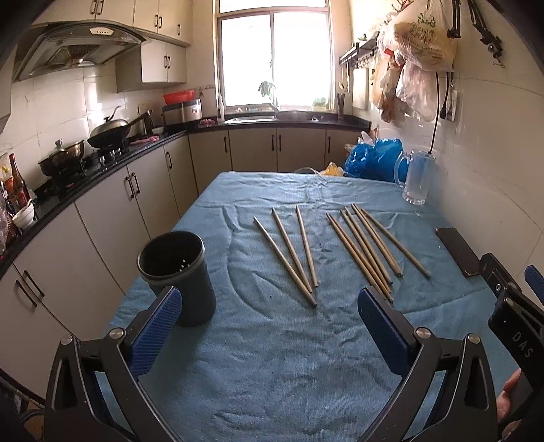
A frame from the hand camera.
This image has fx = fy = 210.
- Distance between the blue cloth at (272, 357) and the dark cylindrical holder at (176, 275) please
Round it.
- 5 in.
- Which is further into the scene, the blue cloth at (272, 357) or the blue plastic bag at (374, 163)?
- The blue plastic bag.
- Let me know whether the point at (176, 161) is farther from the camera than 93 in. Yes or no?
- No.
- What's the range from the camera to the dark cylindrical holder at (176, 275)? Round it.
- 7 in.
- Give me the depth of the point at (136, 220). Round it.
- 40 in.
